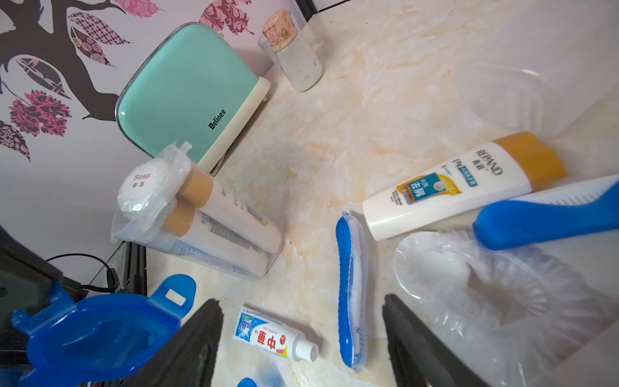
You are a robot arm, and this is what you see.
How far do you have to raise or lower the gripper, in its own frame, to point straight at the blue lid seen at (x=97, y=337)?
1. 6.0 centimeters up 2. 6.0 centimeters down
2
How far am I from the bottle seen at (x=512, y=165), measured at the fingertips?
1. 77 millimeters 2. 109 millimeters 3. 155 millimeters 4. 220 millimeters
3
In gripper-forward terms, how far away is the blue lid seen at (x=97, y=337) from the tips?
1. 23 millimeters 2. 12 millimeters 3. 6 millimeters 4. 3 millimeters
1
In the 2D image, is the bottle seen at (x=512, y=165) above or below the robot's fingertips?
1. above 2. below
1
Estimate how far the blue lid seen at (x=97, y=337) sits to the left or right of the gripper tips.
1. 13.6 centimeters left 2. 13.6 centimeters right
1
